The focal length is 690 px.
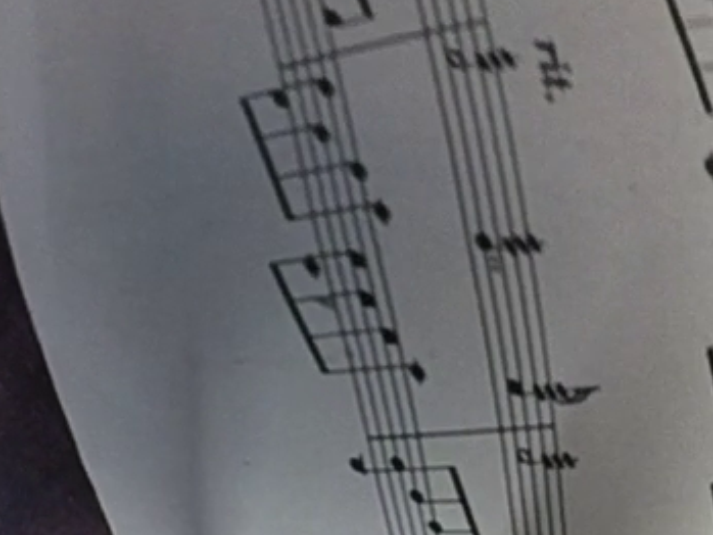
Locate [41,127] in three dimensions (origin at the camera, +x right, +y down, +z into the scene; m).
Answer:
(-0.043, -0.019, 0.087)

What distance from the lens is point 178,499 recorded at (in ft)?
0.320

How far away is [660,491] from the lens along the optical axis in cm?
7.5

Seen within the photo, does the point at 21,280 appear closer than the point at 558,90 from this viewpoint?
No

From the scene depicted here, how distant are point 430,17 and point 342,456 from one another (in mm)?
54

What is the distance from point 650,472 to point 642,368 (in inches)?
0.55

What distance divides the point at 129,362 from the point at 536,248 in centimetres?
5.7

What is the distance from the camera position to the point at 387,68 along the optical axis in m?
0.072

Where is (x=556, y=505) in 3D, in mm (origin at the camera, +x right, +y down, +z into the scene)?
(25, 29, 80)

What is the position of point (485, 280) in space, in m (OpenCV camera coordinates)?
(0.014, 0.001, 0.075)

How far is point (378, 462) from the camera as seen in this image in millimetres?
86

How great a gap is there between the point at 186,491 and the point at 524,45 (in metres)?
0.076

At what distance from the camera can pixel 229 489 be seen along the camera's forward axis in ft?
0.309

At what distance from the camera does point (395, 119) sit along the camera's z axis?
0.073 m

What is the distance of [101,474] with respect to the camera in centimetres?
10.1

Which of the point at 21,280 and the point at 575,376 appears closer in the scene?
the point at 575,376

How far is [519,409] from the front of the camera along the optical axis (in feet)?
0.256

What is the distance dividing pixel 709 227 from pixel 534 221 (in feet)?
0.062

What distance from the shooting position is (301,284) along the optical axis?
8.2 centimetres
